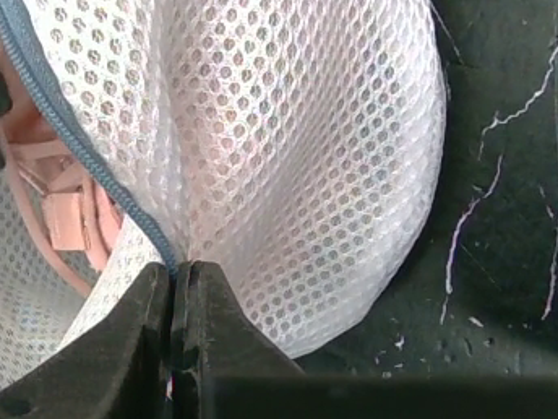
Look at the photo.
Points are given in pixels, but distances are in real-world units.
Measure the straight-line distance from the spot at pixel (125, 375) to the spot at pixel (382, 143). Answer: 0.117 m
Measure the straight-line distance from the spot at pixel (555, 189) to the spot at pixel (67, 380). Answer: 0.159 m
Measure the straight-line distance from the spot at pixel (119, 194) to the spot at pixel (315, 239). Answer: 0.066 m
Relative to the camera, is the spot at pixel (315, 239) farther off than the spot at pixel (119, 194)? Yes or no? Answer: Yes
The spot at pixel (555, 189) is how far from the camera? Answer: 0.201 m
Looking at this photo, what's the depth of the spot at pixel (5, 348)? Answer: 0.221 m
Depth estimate for the spot at pixel (67, 380), please. Answer: 0.081 m
